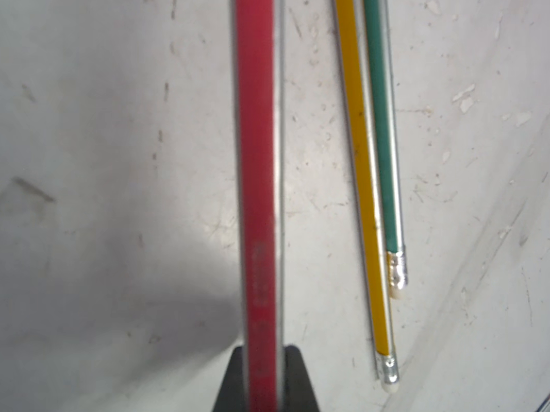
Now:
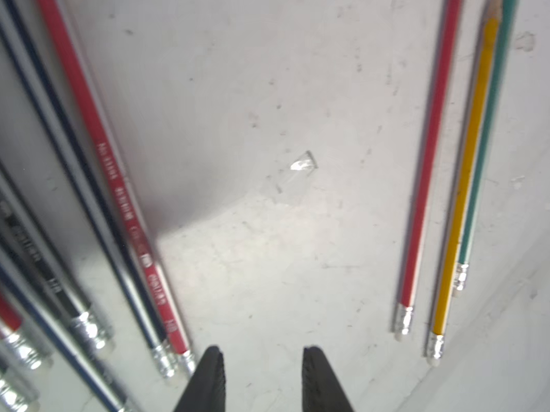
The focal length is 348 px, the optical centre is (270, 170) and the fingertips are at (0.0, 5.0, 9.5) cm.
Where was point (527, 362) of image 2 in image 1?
[529, 320]
